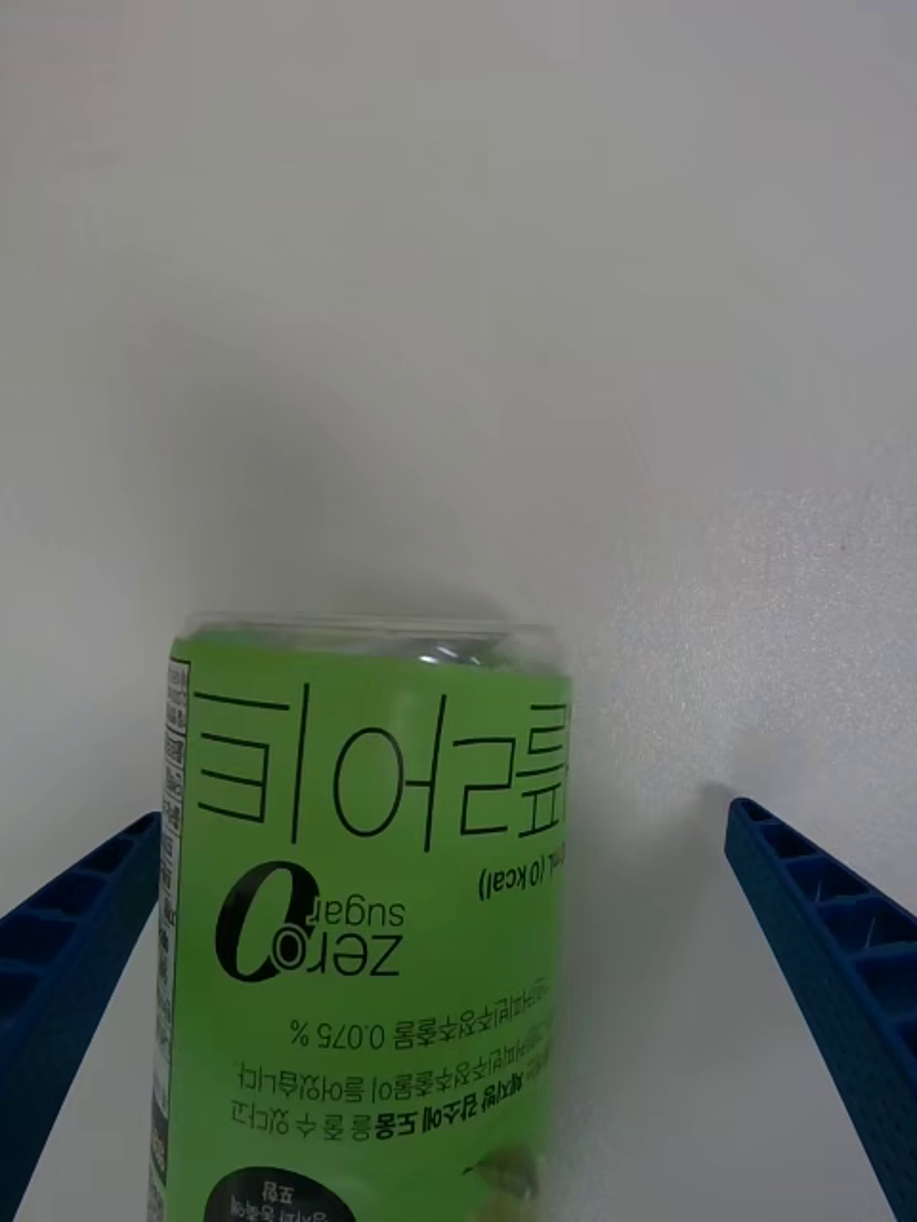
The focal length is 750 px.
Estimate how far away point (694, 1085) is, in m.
0.14
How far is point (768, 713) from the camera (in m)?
0.14
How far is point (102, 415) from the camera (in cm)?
16.6
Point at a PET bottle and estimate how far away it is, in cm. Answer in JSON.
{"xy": [363, 915], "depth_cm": 9.3}
